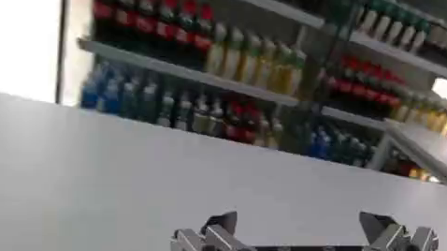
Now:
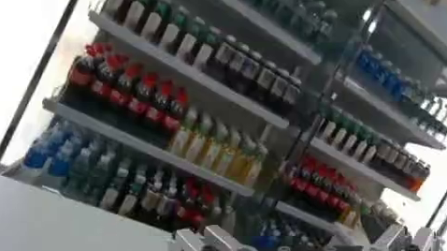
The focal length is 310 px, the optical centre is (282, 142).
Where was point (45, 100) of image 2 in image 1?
[79, 40]
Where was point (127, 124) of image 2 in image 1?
[160, 50]
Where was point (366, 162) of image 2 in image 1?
[414, 51]
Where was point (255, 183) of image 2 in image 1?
[298, 91]
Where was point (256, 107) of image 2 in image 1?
[286, 8]
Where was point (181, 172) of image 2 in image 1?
[224, 92]
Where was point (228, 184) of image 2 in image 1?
[271, 96]
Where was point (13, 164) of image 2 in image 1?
[73, 108]
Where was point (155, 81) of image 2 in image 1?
[177, 1]
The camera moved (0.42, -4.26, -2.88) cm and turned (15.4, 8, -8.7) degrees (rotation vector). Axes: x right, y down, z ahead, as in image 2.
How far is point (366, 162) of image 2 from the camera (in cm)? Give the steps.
In image 1: (414, 51)
Lens distortion: small
Without the rotation = (414, 51) rotated by (-15.4, -8, 8.7) degrees = (367, 155)
Shift in y = 155 - 162 = -7 px, too small to triangulate
Depth by eye ≈ 169.3 cm
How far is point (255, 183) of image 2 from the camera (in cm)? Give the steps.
In image 1: (298, 91)
Lens distortion: small
Without the rotation = (298, 91) rotated by (-15.4, -8, 8.7) degrees = (256, 174)
Shift in y = 174 - 183 = -9 px, too small to triangulate
Depth by eye ≈ 145.9 cm
